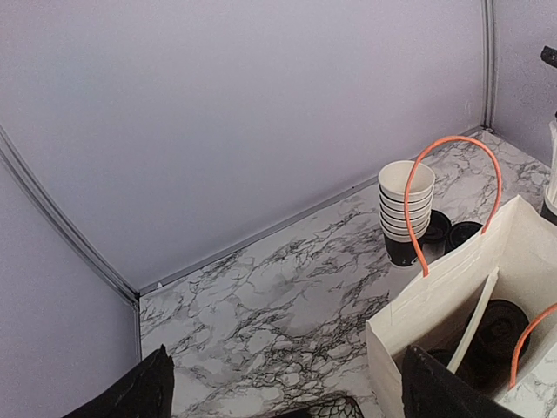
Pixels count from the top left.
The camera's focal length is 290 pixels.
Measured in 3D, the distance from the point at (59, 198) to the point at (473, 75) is 1111mm.
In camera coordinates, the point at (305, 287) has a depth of 558mm.
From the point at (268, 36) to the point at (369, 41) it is 225mm.
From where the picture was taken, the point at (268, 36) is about 472mm away.
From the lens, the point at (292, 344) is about 477mm away.
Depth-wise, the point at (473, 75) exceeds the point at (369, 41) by 137mm.
